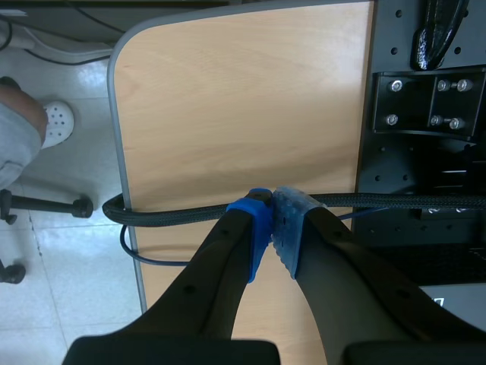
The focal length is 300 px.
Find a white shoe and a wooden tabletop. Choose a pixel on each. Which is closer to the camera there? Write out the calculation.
White shoe: at (56, 121), depth ≈ 88.7 cm
Wooden tabletop: at (243, 99), depth ≈ 28.0 cm
Compare the depths: 28.0 < 88.7
Answer: wooden tabletop
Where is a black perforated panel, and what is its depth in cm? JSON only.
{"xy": [425, 151], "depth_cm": 29.8}
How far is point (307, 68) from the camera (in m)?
0.28
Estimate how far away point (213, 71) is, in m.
0.27
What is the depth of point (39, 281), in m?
1.08
